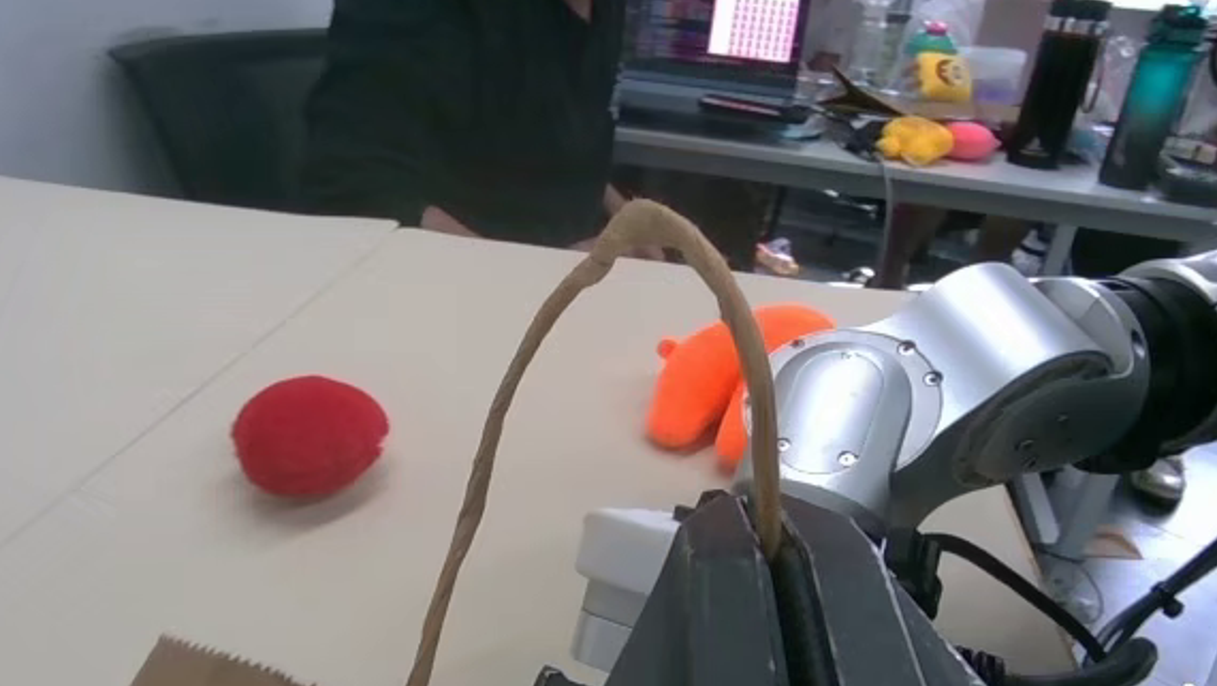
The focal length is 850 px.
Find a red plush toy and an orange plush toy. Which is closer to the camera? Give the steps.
Red plush toy: at (308, 434), depth ≈ 35.9 cm
Orange plush toy: at (701, 390), depth ≈ 43.4 cm
Comparison: 35.9 < 43.4
Answer: red plush toy
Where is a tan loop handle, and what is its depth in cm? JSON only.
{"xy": [615, 240], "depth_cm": 11.5}
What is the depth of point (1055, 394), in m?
0.236
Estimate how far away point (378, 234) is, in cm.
71.4
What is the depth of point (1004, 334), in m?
0.237
